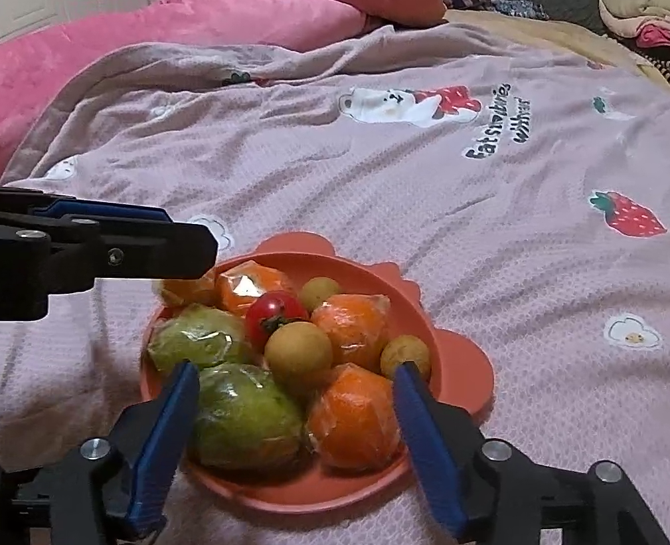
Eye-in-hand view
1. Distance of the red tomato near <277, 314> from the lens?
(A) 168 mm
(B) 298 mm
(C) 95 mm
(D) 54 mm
A
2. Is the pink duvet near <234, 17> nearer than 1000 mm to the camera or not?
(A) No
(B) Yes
B
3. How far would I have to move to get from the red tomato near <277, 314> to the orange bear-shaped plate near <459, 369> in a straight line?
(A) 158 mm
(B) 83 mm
B
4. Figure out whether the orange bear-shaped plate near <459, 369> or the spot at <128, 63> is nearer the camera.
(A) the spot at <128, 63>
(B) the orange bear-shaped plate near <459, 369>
B
